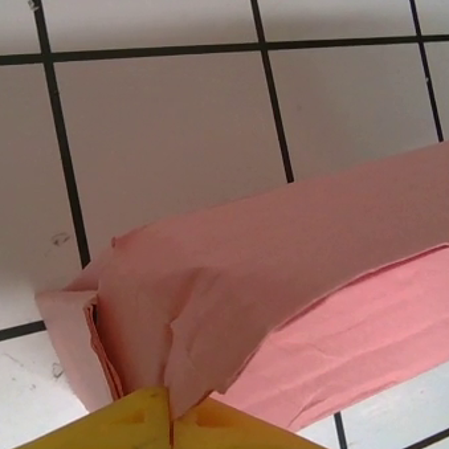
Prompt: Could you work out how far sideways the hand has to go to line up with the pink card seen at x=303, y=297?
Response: right: 2.0 cm

